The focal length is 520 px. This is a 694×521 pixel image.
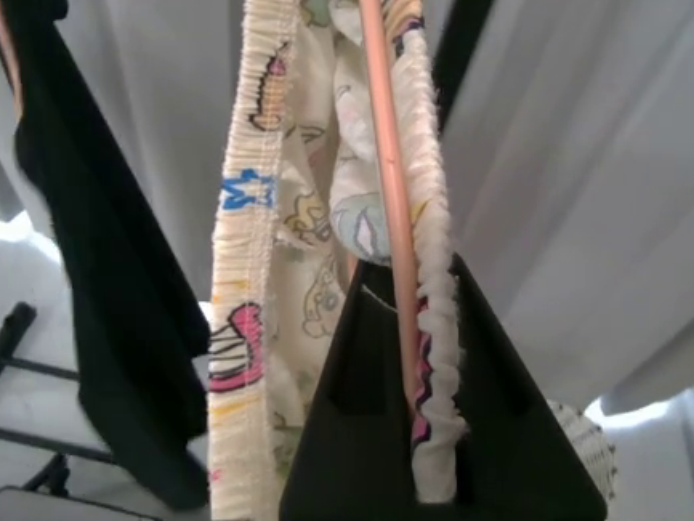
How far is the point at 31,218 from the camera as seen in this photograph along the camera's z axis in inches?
47.72

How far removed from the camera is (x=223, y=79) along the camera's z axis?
0.71 meters

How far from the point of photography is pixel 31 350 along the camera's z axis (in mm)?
1124

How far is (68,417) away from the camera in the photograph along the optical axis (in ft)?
3.48

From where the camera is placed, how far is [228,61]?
68.0 cm

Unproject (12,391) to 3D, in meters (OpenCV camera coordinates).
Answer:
(-0.685, 0.269, 1.071)

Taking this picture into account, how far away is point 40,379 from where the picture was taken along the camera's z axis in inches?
42.89

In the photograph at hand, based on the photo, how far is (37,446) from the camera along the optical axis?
3.363ft

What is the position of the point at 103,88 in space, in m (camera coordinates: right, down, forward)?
(-0.353, -0.249, 0.764)

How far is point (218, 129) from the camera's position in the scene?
2.565 feet

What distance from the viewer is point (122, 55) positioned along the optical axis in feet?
2.32
